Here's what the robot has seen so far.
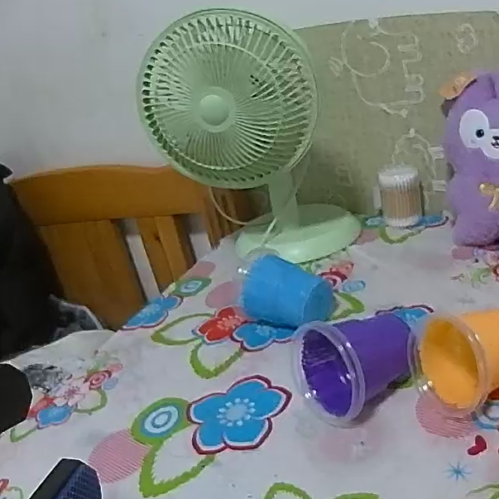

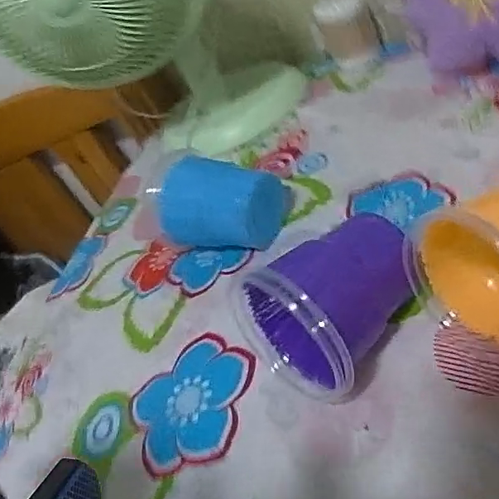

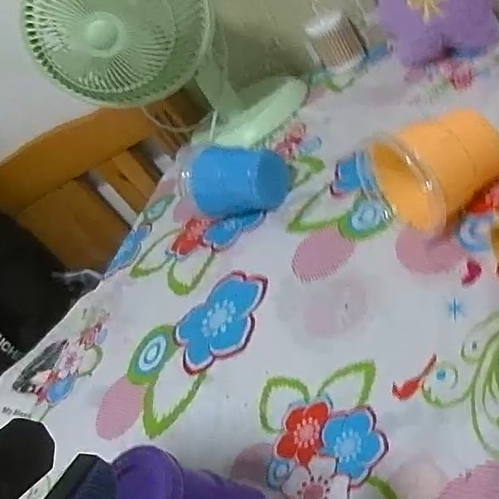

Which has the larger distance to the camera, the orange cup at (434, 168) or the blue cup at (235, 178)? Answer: The blue cup
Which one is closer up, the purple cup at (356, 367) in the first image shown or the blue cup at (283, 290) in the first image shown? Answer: The purple cup
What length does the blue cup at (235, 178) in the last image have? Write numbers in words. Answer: Ten centimetres
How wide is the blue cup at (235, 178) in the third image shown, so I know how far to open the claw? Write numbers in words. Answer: Six centimetres
